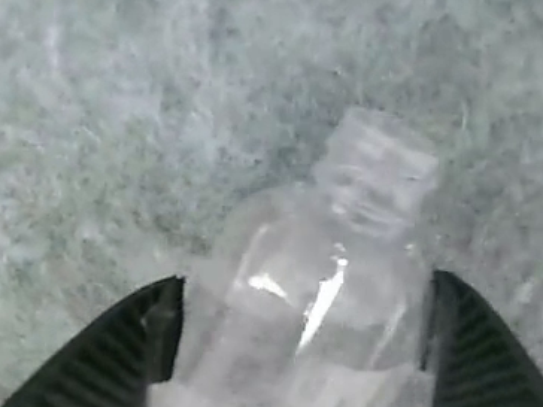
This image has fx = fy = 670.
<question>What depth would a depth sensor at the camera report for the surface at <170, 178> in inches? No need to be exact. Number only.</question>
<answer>5</answer>
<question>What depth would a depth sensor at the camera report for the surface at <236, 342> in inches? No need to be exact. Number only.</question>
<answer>5</answer>
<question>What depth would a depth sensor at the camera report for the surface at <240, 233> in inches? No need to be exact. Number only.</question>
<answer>5</answer>
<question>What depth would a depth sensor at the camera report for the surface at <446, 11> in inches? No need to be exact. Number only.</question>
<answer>5</answer>
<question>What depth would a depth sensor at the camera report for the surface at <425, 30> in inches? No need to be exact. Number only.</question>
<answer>5</answer>
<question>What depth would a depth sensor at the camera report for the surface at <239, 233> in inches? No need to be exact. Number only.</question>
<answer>5</answer>
